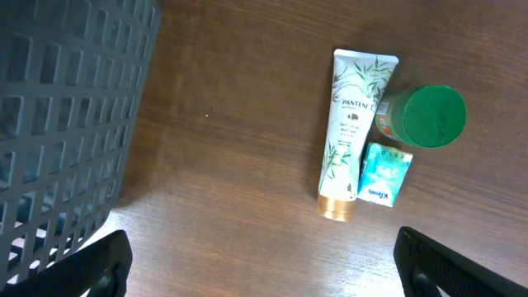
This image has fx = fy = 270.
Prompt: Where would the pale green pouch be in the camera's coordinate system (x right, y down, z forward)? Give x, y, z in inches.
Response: (6.1, 0.6, 13.2)

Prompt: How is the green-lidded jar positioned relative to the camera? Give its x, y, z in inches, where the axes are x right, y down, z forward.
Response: (6.3, -1.2, 10.8)

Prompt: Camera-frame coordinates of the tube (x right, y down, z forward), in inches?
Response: (4.8, -3.8, 12.8)

